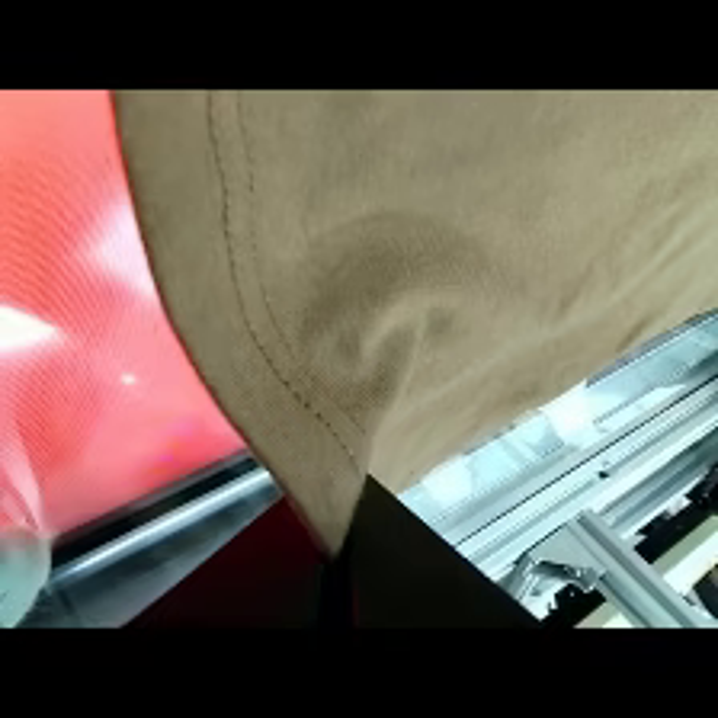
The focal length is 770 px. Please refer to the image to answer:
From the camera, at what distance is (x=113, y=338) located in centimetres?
16.5

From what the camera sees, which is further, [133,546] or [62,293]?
[133,546]

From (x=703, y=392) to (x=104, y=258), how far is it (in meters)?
0.414

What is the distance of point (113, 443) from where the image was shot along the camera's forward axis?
0.624ft

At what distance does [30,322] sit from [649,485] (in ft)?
1.720

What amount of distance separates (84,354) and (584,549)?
29.9 centimetres

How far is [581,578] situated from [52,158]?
0.336 m

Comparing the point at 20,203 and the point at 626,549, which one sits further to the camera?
the point at 626,549

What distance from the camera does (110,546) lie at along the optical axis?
0.217m

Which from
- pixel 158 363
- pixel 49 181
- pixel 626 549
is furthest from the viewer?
pixel 626 549

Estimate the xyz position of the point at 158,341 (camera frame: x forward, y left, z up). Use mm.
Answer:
(173, 40, 7)

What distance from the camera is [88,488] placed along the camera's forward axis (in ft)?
0.645

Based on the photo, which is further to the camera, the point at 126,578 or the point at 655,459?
the point at 655,459

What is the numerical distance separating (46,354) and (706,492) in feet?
2.080

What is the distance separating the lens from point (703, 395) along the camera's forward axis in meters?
0.464

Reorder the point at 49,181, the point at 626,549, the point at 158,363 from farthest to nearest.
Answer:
the point at 626,549
the point at 158,363
the point at 49,181

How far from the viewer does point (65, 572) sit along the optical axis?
0.212m

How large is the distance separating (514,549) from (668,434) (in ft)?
0.446

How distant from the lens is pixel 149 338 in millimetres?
171

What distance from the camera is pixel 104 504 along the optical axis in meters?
0.206

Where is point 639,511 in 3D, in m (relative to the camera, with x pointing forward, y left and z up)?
(0.574, -0.227, -0.105)

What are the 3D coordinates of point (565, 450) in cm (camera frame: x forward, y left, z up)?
(39.3, -11.8, -4.0)

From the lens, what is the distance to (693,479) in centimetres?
60.7
